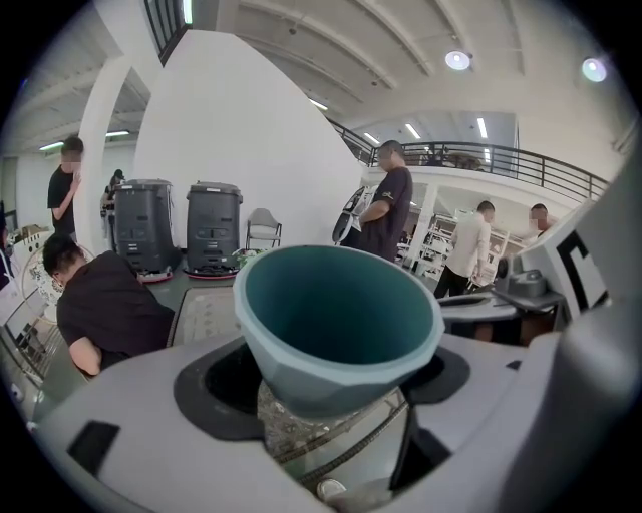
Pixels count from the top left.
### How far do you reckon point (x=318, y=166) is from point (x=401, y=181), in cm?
205.0 cm

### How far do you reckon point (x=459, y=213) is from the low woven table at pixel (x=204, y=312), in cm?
460.8 cm

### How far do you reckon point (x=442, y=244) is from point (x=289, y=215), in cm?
377.3 cm

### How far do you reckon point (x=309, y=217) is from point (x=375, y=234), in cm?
196.0 cm

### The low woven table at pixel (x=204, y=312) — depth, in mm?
379 mm

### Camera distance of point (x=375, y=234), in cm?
100.8 cm

